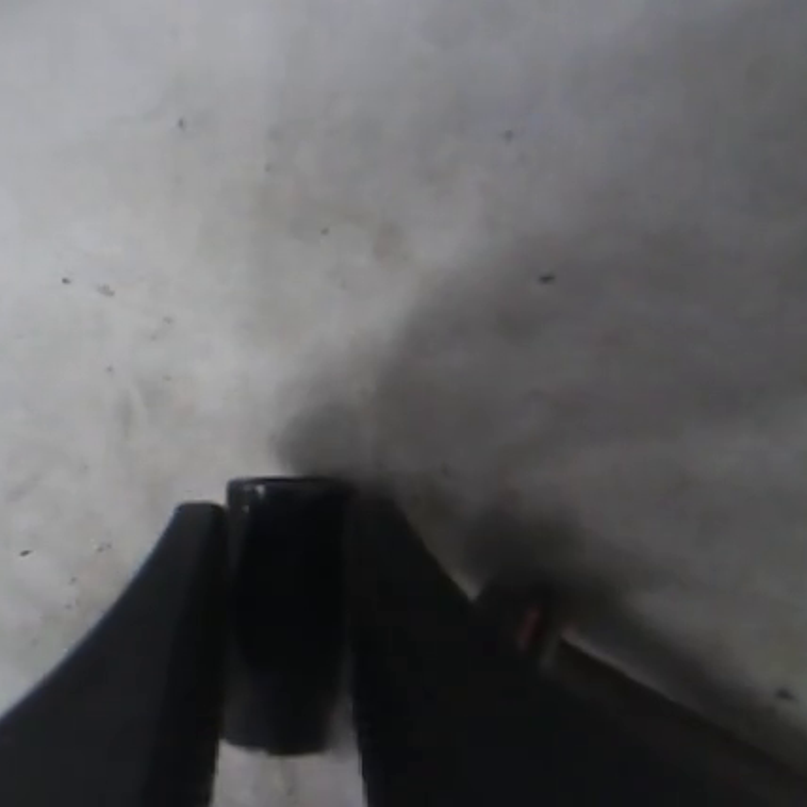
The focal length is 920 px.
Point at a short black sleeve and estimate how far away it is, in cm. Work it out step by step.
Location: (287, 626)
Opposite edges: (287, 755), (291, 478)
Size in the image = √((291 − 287)² + (755 − 478)²) = 277 px
True size ≈ 3.3 cm
Depth = focal length × true size ÷ size in the image = 920 × 3.3 ÷ 277 = 11.0 cm
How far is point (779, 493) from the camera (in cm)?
10.2
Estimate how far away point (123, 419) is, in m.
0.15
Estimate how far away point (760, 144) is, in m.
0.09
